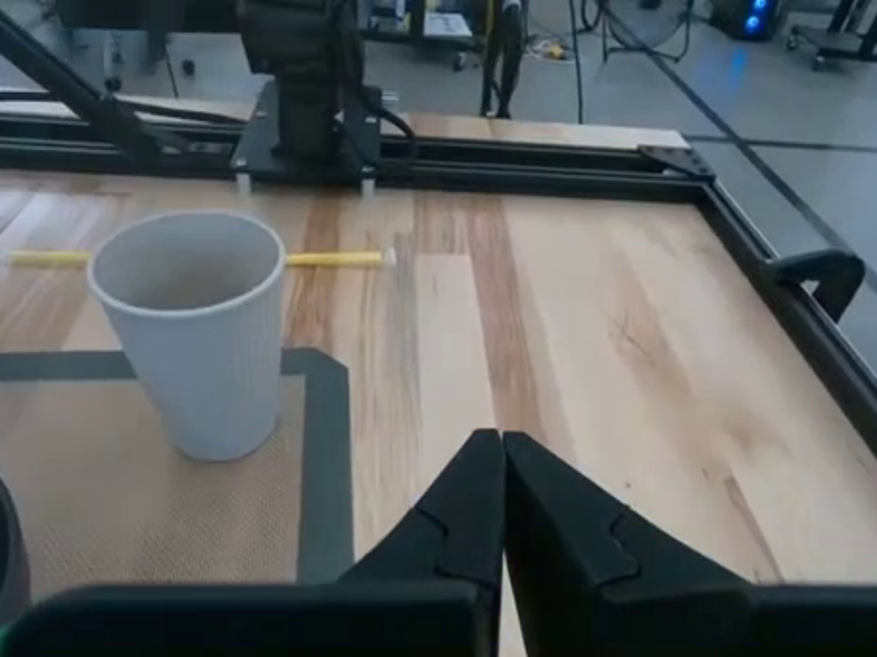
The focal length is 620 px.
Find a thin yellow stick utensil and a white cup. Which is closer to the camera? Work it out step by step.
Thin yellow stick utensil: at (25, 258), depth ≈ 42.9 cm
White cup: at (187, 271), depth ≈ 30.0 cm
Depths: 30.0 < 42.9
Closer to the camera: white cup
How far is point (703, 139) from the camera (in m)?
2.824
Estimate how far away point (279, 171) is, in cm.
51.5
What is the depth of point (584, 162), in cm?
59.7
